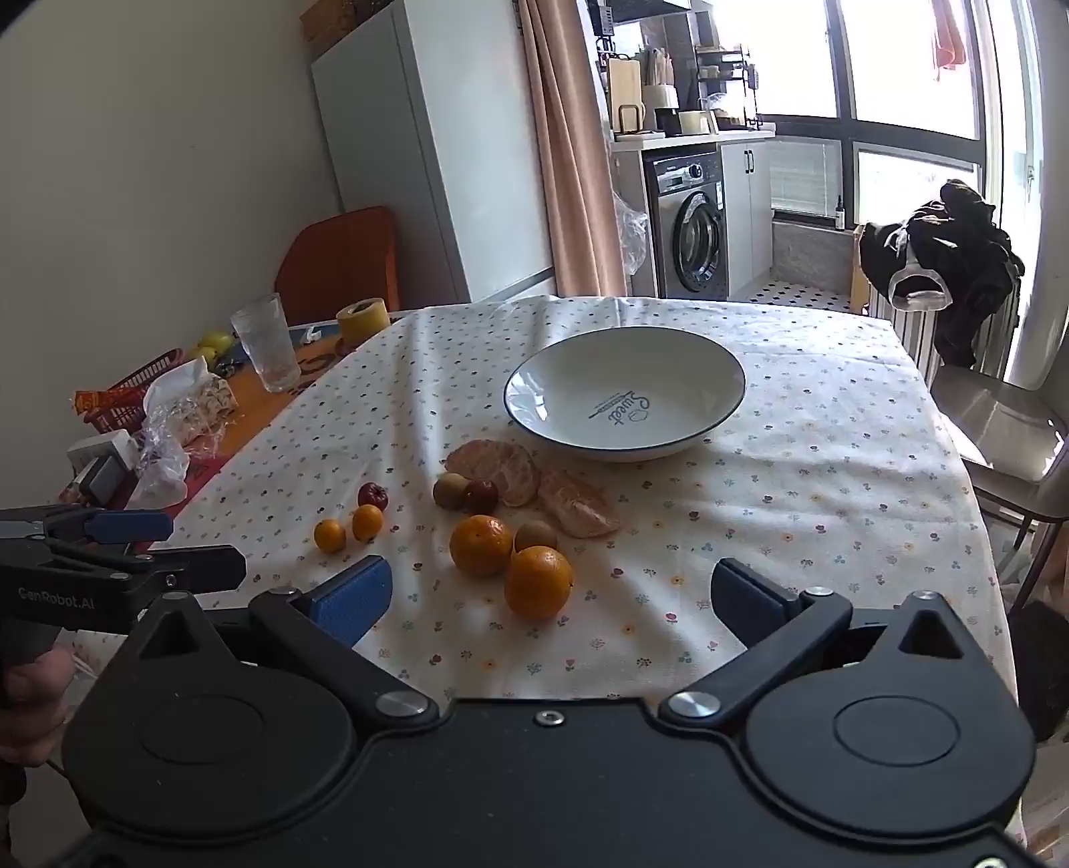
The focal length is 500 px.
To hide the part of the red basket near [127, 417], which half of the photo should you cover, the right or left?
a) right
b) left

b) left

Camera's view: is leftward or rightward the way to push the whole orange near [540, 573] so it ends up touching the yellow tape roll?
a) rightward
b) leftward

b) leftward

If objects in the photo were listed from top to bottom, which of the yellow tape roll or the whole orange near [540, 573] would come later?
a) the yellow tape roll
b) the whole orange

b) the whole orange

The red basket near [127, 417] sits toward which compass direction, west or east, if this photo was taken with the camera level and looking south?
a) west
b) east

b) east

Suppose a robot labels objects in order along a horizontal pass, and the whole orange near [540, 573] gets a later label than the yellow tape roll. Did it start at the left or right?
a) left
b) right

a) left

